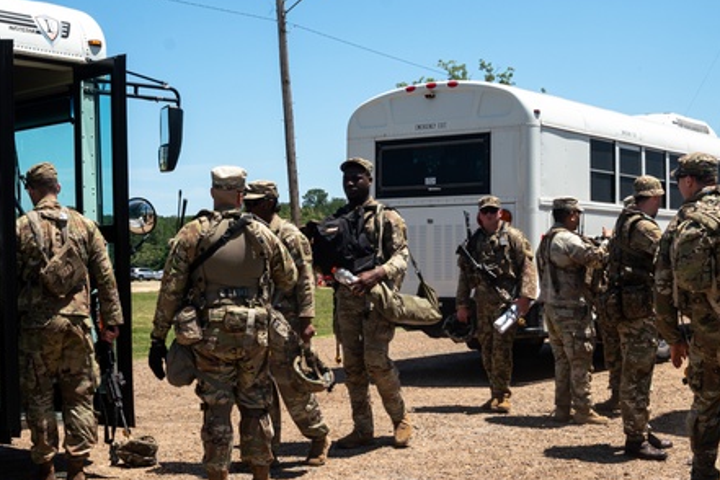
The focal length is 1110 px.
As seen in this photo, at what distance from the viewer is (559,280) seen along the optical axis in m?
9.31

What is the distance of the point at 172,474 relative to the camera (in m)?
7.73

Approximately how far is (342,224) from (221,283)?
2.12m

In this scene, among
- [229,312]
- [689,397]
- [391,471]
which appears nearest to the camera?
[229,312]

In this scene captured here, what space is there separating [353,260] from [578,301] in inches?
82.1

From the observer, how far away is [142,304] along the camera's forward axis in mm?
23631

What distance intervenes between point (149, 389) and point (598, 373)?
5.26 m

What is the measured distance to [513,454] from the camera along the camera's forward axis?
8.04 metres

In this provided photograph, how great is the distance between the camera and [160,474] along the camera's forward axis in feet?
25.3

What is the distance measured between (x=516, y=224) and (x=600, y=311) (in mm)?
3278

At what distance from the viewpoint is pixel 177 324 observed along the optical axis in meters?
6.54

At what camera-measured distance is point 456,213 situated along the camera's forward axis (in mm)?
12438

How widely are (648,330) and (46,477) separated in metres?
4.31

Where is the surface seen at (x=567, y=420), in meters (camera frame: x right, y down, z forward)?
(1.78, 1.55, 9.38)

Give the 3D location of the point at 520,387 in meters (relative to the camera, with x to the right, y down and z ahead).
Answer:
(1.70, 1.57, 11.66)

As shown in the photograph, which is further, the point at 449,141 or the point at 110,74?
the point at 449,141

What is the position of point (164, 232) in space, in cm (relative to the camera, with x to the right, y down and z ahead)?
(-1180, -42, 6795)

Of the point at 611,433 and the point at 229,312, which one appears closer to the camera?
the point at 229,312

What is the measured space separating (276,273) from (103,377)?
1.70 meters

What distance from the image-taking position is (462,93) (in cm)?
1244

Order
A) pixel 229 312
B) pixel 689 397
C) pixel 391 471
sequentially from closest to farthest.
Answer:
1. pixel 229 312
2. pixel 391 471
3. pixel 689 397

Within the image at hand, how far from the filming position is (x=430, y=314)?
28.6 ft
